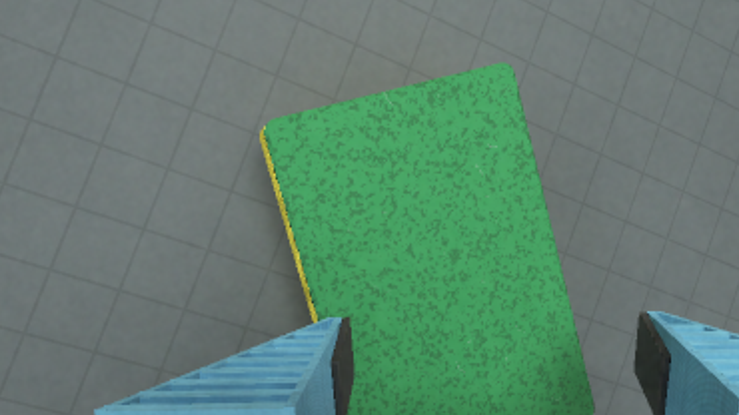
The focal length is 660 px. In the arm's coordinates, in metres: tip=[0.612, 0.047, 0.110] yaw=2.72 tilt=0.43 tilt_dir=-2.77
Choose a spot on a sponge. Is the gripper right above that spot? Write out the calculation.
Sponge: pixel (434, 262)
Going straight down, the gripper lands at: (456, 317)
Offset right in the picture ~ -0.006 m
Offset up in the picture ~ 0.015 m
Picture right, in the arm's axes = (cos(yaw), sin(yaw)) = (cos(2.72), sin(2.72)) = (-0.912, 0.409)
Picture up, in the arm's axes = (-sin(yaw), cos(yaw)) = (-0.409, -0.912)
Move = offset right * picture right + offset up * picture up = -0.006 * (-0.912, 0.409) + 0.015 * (-0.409, -0.912) = (-0.001, -0.016) m
Target = tip + move = (0.612, 0.047) + (-0.001, -0.016) = (0.611, 0.031) m
Distance to move = sqrt((-0.001)**2 + (-0.016)**2) = 0.016 m
Lined up (within 0.02 m)? 0.016 < 0.02, so yes
